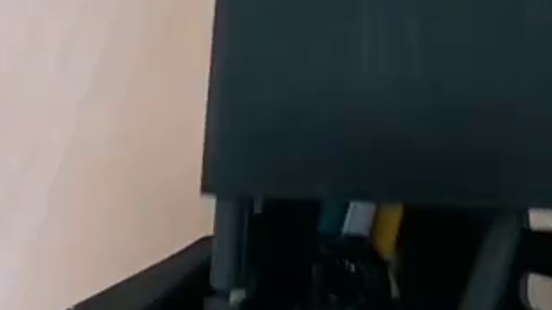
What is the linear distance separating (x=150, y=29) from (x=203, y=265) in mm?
58

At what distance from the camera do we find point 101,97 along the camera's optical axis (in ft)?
0.423

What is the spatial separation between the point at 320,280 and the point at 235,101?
0.031 metres

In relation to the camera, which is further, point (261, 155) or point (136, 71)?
point (136, 71)

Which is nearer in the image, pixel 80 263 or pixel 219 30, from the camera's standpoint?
pixel 219 30

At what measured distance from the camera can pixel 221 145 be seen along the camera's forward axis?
0.075 metres

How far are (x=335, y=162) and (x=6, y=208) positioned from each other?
84 mm

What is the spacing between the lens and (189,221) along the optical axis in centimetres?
12.3

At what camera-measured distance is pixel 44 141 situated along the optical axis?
12.9 cm

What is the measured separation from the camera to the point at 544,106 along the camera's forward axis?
68 millimetres

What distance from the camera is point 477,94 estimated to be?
7.0 centimetres

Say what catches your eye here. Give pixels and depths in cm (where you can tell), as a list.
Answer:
- black duct (404,23): 7.3 cm
- cables (358,228)

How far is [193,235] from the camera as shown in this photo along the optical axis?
12.2cm

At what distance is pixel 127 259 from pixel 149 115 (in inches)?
1.18

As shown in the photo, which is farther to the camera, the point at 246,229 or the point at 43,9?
the point at 43,9

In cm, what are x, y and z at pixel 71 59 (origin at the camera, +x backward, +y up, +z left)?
(-13.1, 2.0, 4.2)

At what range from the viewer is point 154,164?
12.5 centimetres

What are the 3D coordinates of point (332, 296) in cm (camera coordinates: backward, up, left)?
(-8.7, -2.2, -0.9)
